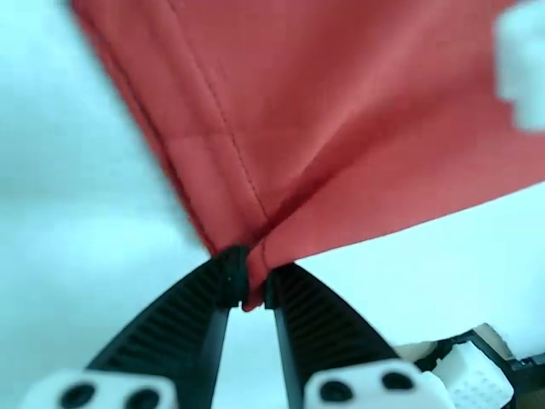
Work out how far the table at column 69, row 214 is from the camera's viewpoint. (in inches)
~5.3 in.

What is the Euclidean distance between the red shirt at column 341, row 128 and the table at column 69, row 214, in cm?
~9.8 cm.

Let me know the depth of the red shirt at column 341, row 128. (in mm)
~123 mm.

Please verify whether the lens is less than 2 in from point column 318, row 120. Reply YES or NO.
NO.

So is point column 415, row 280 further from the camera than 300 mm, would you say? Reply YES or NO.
NO.

